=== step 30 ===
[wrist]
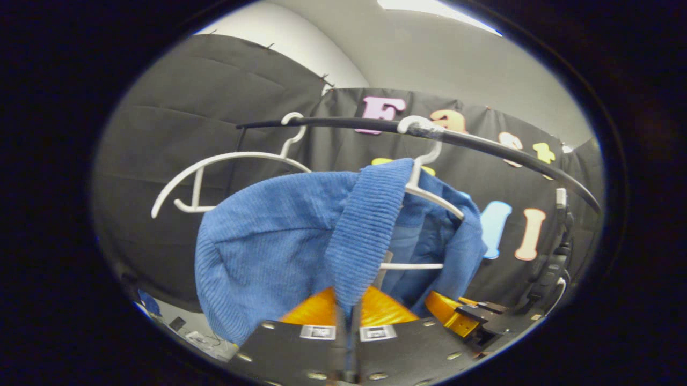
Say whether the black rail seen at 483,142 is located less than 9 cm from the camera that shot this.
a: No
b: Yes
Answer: a: No
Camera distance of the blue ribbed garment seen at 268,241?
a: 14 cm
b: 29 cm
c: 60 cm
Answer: a: 14 cm
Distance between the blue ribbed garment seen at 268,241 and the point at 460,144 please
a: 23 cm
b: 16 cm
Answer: a: 23 cm
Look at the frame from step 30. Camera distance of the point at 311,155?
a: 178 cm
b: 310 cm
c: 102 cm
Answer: c: 102 cm
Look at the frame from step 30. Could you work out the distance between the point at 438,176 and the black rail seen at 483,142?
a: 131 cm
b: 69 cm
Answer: b: 69 cm
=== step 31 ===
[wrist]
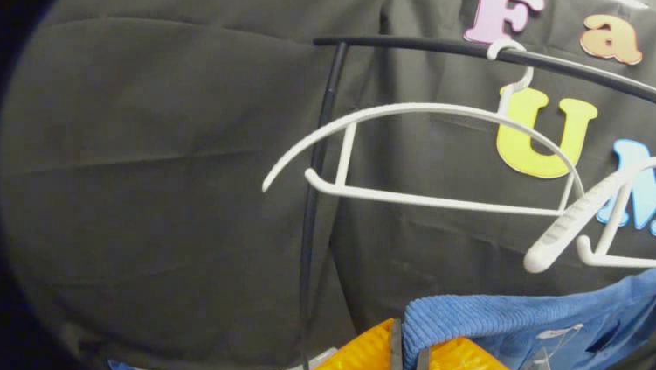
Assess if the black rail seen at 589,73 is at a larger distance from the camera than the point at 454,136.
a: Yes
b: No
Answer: b: No
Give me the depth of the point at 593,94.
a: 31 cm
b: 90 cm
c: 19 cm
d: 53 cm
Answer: d: 53 cm
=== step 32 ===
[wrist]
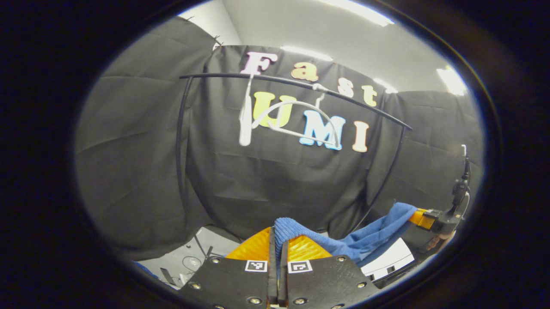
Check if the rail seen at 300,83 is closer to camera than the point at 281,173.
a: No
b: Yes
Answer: b: Yes
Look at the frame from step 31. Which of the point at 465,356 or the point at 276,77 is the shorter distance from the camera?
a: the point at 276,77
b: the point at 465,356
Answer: b: the point at 465,356
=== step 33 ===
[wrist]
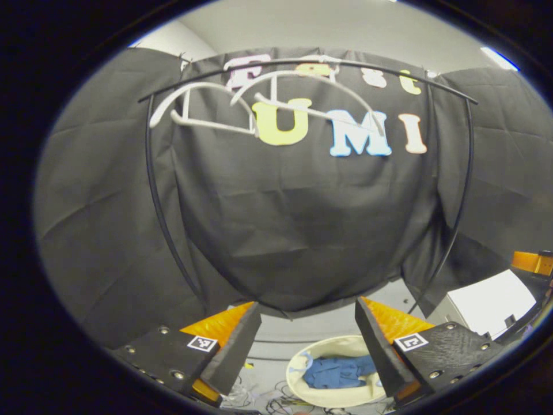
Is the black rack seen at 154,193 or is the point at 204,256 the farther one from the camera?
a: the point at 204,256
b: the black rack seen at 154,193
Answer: a: the point at 204,256
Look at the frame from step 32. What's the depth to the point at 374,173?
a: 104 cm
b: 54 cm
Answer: a: 104 cm
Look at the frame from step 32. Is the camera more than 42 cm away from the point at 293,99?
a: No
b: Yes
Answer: b: Yes
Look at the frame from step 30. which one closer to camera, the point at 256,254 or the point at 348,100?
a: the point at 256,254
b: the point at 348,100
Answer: a: the point at 256,254
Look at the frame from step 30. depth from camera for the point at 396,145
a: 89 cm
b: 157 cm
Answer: a: 89 cm
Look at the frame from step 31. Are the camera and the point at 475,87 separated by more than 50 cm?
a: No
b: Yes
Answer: b: Yes
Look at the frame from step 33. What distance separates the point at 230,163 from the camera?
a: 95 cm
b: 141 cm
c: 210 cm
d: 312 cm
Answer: a: 95 cm
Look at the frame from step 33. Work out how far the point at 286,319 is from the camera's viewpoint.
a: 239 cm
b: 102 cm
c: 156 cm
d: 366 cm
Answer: b: 102 cm
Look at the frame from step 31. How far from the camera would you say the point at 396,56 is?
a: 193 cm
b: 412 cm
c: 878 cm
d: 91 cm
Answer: d: 91 cm
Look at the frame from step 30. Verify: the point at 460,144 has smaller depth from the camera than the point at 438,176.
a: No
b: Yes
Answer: b: Yes
